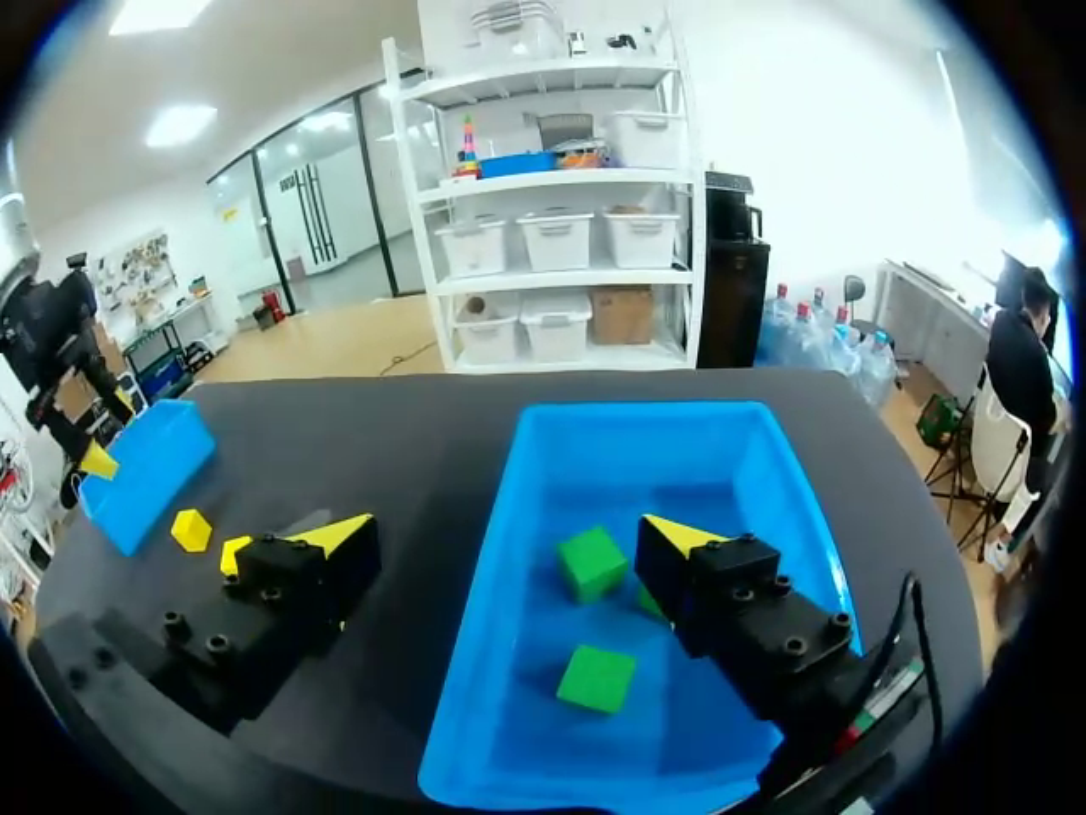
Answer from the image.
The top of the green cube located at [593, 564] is 0.03 m above the table.
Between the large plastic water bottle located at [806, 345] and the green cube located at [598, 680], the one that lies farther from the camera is the large plastic water bottle.
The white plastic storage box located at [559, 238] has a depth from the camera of 1.26 m.
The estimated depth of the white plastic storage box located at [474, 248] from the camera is 1.35 m.
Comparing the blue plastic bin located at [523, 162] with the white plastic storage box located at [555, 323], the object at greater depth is the white plastic storage box.
